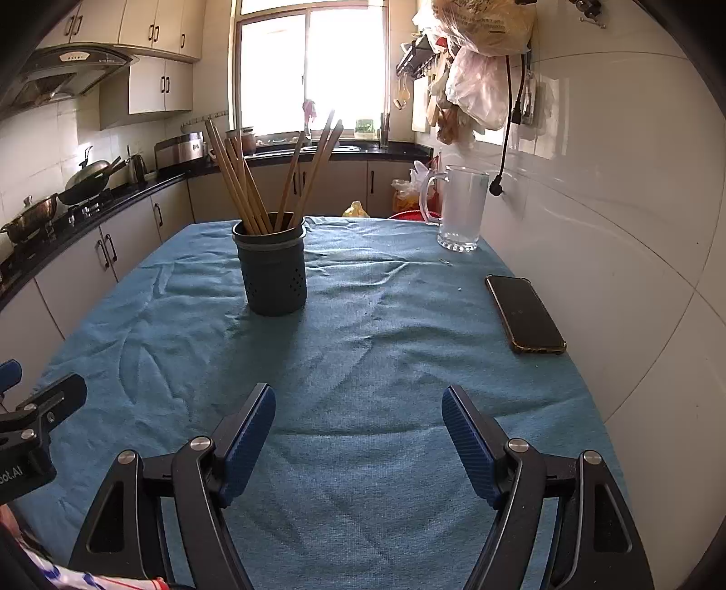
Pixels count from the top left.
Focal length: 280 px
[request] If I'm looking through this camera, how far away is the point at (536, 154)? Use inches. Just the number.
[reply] 17.3
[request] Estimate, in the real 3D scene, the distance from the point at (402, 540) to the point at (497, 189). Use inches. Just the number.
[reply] 29.6
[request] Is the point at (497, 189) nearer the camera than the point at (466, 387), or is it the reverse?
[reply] point at (466, 387)
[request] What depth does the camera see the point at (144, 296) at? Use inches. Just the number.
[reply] 13.5
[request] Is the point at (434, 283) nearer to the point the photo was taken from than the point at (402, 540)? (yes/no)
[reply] no
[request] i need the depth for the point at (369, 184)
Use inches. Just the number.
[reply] 54.9
